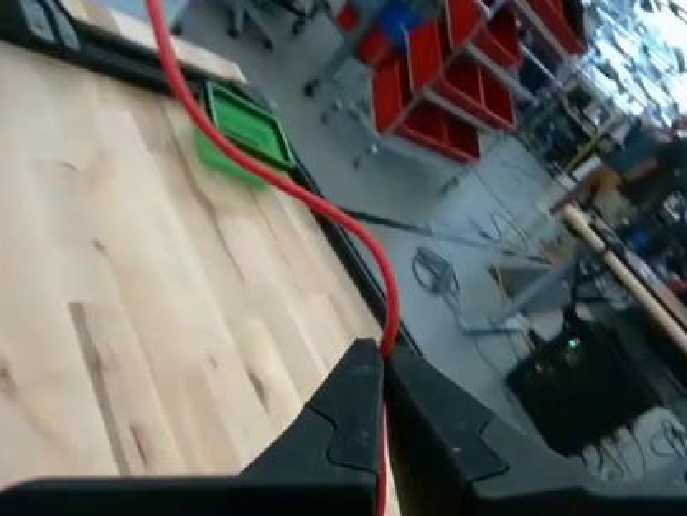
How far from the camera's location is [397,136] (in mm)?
3267

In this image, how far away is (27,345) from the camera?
334mm

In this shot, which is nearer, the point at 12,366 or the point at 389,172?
the point at 12,366

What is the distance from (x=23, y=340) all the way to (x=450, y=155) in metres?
3.540

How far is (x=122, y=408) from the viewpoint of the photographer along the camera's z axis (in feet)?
1.144

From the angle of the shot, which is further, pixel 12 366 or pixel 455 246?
pixel 455 246

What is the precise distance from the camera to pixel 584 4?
3243 millimetres

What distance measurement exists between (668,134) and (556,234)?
1.096 meters

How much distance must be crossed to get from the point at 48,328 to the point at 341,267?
37.8 cm

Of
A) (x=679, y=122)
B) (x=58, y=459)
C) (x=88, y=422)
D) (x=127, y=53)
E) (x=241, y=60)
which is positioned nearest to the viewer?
(x=58, y=459)

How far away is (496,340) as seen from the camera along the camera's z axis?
2.868m

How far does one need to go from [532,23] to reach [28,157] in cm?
318.3

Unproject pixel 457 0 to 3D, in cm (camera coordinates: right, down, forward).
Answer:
(61.9, -140.0, 294.4)

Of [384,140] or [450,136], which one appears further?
[450,136]

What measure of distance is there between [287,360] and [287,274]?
0.401 ft

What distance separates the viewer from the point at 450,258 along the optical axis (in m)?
3.257

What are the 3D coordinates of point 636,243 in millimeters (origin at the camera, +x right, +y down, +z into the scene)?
(1521, -76, 2782)

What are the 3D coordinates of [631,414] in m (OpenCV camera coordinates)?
(1.204, 0.655, 2.217)

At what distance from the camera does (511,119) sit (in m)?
3.672

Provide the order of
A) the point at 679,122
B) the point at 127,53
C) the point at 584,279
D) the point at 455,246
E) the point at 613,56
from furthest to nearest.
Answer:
the point at 613,56, the point at 679,122, the point at 455,246, the point at 584,279, the point at 127,53

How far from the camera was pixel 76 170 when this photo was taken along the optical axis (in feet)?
1.560

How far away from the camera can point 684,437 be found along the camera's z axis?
2.275 metres

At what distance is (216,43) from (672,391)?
295.9cm
